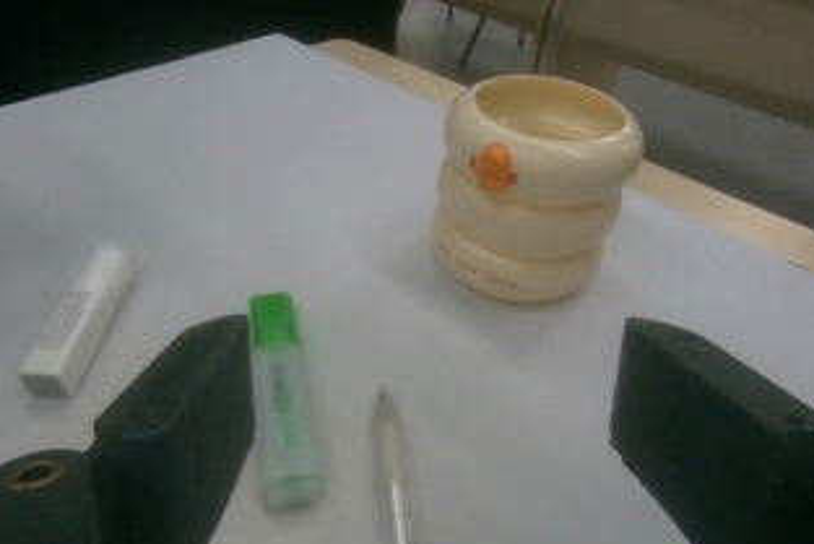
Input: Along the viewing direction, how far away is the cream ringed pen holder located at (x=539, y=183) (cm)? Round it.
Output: The distance from the camera to the cream ringed pen holder located at (x=539, y=183) is 27 cm.
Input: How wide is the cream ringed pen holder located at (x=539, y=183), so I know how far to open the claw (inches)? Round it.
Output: The cream ringed pen holder located at (x=539, y=183) is roughly 4 in across.
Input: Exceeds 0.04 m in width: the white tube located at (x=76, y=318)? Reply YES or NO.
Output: NO
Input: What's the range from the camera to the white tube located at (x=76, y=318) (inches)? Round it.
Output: The depth of the white tube located at (x=76, y=318) is 11 in.
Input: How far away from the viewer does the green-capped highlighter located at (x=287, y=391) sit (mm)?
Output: From the lens, the green-capped highlighter located at (x=287, y=391) is about 254 mm away.
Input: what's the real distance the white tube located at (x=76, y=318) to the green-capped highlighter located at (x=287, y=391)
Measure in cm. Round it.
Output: A string stretched from the white tube located at (x=76, y=318) to the green-capped highlighter located at (x=287, y=391) would measure 11 cm.
